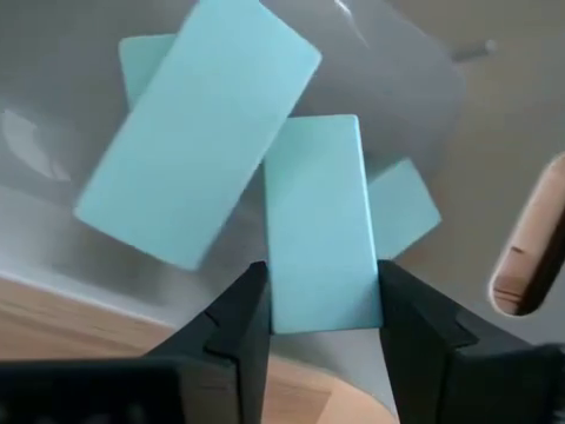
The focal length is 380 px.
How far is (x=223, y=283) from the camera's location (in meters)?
0.160

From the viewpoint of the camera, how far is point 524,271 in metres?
0.202

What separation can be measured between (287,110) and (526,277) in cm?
18.1

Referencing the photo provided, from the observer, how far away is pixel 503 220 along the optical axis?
5.67 inches

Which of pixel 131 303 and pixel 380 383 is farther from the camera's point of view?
pixel 380 383

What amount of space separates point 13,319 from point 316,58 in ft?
0.461

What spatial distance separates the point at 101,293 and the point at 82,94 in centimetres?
7.4

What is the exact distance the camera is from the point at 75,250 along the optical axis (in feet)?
0.466

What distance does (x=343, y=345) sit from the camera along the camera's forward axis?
0.183 metres

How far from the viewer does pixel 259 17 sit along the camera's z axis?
0.087 meters

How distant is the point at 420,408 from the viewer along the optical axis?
2.84 inches

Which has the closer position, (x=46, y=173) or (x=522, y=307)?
(x=46, y=173)

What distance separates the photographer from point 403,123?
16.8 cm

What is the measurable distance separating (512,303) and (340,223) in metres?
0.159

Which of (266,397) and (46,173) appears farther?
(266,397)

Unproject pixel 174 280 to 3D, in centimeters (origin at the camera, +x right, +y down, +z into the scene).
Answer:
(-4.3, 2.8, 15.4)

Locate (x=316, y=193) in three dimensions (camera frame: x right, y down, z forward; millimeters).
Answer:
(9, -5, 100)
